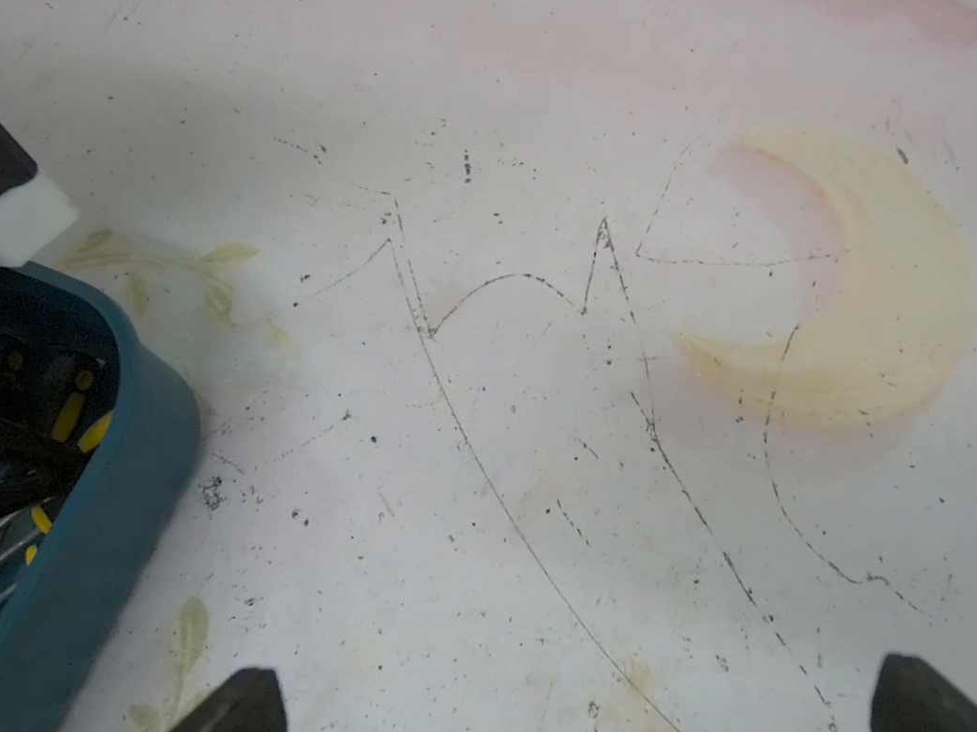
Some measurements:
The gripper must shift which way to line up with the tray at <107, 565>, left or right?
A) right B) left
B)
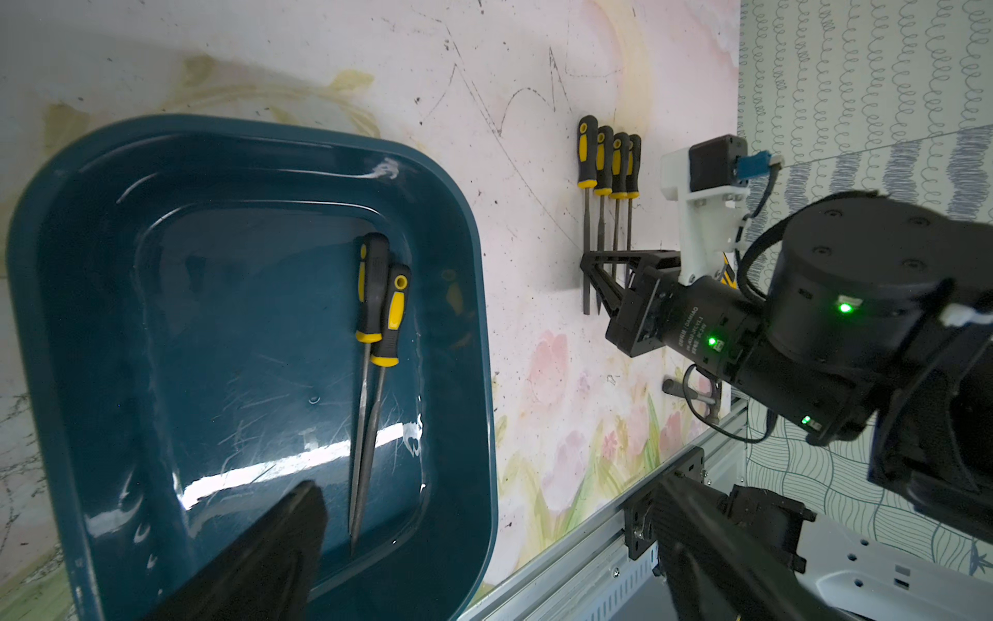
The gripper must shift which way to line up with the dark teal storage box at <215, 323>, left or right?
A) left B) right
A)
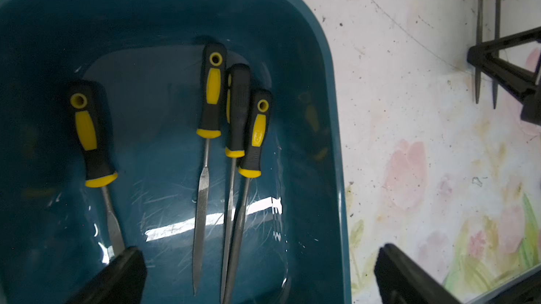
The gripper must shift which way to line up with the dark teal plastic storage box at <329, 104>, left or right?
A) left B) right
B)
